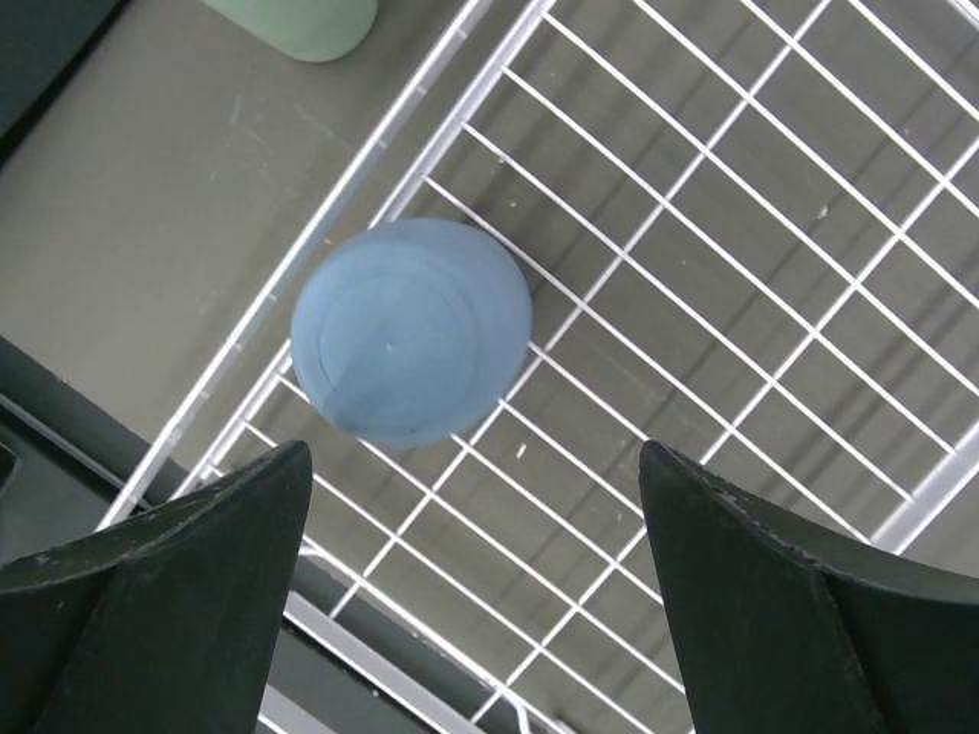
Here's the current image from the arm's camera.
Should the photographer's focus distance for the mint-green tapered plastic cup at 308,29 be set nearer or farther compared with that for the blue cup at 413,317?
farther
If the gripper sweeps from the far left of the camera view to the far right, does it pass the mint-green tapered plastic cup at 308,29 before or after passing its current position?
before
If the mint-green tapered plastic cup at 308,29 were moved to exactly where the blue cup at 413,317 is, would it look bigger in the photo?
yes
